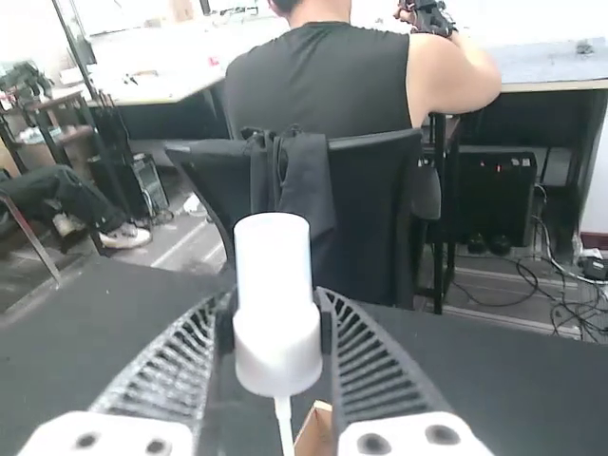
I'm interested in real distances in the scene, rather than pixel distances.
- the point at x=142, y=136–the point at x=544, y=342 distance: 231 cm.
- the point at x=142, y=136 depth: 238 cm.
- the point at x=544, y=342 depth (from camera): 46 cm.
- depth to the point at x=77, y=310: 67 cm.
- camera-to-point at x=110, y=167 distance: 216 cm.
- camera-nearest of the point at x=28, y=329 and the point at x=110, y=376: The point at x=110, y=376.
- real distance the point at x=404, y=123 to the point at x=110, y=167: 188 cm.
